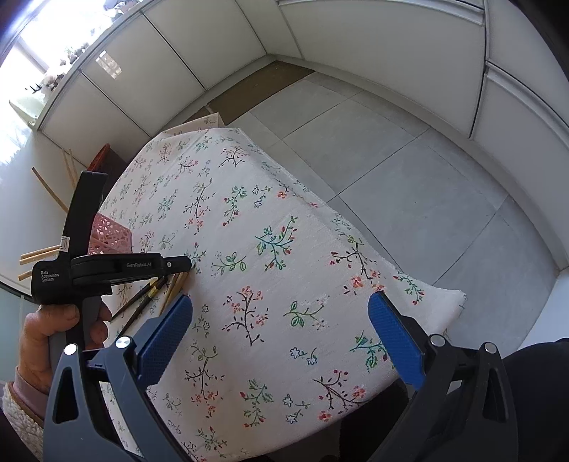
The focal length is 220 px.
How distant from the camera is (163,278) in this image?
25.3 cm

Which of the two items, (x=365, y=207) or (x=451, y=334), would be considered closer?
(x=451, y=334)

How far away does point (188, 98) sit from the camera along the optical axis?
94.3cm

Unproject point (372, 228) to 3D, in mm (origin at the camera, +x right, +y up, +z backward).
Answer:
(198, 15, -449)

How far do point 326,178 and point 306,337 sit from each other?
0.45m

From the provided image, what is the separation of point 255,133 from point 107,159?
711 millimetres

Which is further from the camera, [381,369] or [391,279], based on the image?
[391,279]

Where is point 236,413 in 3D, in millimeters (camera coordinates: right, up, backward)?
(-43, -172, -156)

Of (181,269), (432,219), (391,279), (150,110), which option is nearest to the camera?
(391,279)

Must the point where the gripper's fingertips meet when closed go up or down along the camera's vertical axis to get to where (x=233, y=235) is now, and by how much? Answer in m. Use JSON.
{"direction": "up", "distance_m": 0.036}

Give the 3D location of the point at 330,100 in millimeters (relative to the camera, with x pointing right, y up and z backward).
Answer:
(179, 485, -666)

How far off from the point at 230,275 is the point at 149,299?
14.0 cm

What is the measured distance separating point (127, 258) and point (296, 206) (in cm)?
16.5

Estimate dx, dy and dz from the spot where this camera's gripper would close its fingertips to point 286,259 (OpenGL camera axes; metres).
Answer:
(0.004, 0.014, -0.072)

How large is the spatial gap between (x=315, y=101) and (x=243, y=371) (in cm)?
82.5

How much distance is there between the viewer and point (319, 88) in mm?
722

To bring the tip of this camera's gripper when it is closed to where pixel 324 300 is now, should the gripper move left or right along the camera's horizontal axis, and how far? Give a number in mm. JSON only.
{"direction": "right", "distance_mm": 34}

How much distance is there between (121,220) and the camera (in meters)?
0.38

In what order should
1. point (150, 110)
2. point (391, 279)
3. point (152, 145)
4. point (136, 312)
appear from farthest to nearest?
1. point (150, 110)
2. point (152, 145)
3. point (136, 312)
4. point (391, 279)

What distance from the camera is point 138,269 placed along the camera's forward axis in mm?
147

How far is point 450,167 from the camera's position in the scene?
0.41 meters

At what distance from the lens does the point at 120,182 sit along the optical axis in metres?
0.44

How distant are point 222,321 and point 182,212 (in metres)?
0.17

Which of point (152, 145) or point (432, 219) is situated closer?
point (432, 219)

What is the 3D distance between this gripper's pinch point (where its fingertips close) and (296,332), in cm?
6.3

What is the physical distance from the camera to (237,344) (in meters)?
0.19

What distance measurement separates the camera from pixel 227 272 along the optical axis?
222 mm
